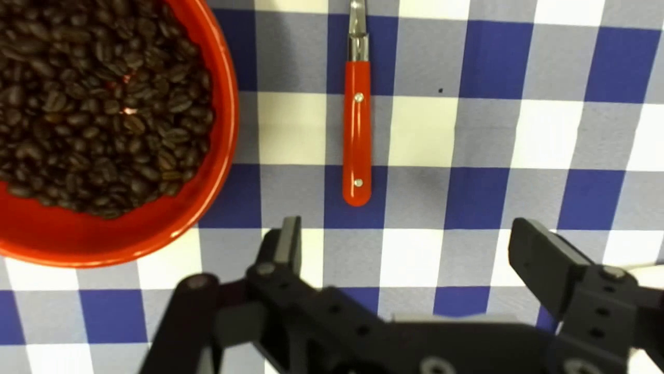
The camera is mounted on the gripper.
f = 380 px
[request] What's your best estimate of how long the red handle is?
[A] 6.1 cm
[B] 8.6 cm
[reply] B
[request] How broad is the red handle?
[reply] 1.6 cm
